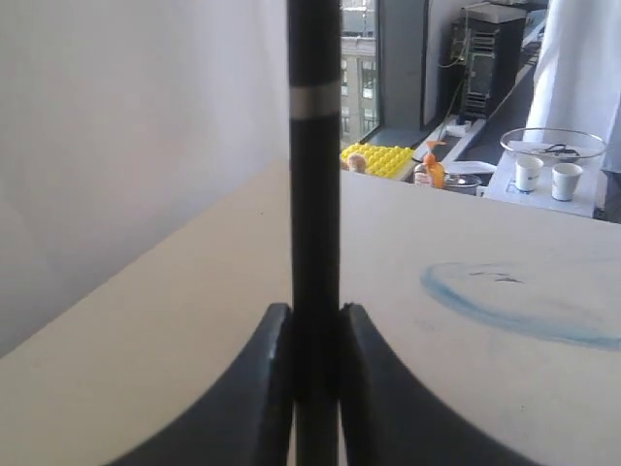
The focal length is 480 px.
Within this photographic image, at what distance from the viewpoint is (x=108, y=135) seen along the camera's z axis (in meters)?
0.51

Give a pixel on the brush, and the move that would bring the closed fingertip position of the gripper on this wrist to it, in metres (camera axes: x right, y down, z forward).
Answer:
(314, 194), offset (-0.001, -0.035, -0.031)

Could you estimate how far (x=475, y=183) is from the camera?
1.76 meters

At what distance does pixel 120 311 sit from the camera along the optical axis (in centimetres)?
43.3

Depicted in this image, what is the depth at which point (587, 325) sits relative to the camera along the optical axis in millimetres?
361

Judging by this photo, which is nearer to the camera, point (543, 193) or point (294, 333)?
point (294, 333)

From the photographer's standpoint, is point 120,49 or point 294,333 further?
point 120,49

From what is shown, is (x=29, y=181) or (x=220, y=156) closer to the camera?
(x=29, y=181)

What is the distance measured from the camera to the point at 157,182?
22.69 inches

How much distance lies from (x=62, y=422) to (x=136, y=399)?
2.02 inches

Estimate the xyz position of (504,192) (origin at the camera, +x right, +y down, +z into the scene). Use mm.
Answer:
(607, -58, 1503)

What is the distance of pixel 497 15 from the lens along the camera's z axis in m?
2.20

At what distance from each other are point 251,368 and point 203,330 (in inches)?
13.06

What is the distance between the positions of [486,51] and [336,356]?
2.42 m

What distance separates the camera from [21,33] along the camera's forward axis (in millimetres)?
423

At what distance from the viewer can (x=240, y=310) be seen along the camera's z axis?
416 mm

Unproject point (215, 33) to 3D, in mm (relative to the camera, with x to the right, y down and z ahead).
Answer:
(-116, -219, 592)

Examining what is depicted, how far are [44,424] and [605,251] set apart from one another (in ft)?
1.56
